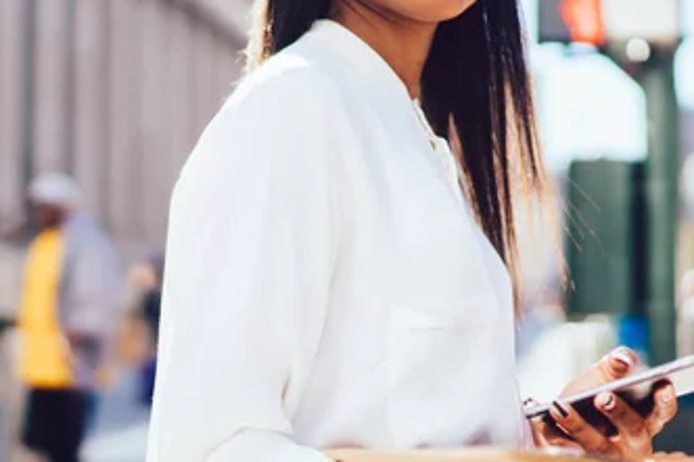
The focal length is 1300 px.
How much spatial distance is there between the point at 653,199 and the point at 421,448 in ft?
20.2

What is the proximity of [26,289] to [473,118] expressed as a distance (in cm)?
613

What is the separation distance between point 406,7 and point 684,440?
22.2ft

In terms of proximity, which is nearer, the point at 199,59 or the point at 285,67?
the point at 285,67

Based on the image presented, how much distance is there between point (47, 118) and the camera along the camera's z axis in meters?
34.0

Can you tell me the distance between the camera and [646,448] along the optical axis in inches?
62.4

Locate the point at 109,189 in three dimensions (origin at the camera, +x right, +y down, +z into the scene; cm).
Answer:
(-726, -128, 3953)

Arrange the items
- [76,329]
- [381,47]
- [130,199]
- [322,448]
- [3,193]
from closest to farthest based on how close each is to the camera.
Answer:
[322,448]
[381,47]
[76,329]
[3,193]
[130,199]

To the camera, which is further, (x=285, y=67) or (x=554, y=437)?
(x=554, y=437)

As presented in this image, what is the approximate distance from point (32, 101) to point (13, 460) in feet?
87.5

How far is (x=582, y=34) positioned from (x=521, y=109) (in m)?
5.28

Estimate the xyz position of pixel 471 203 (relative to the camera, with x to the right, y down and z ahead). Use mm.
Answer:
(171, -38, 1801)

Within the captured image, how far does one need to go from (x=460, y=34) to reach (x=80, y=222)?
602 centimetres

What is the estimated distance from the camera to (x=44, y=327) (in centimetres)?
743

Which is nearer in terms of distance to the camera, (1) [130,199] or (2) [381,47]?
(2) [381,47]

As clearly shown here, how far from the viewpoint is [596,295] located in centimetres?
697

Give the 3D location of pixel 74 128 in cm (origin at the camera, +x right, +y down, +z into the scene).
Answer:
(-774, -290, 3652)

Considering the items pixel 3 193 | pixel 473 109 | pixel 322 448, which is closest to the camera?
pixel 322 448

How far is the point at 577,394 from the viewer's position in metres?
1.60

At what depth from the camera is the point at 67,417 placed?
7.53 m

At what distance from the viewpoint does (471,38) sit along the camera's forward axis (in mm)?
1811

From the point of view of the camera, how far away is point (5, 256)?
2553 centimetres

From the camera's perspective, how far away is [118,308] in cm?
754
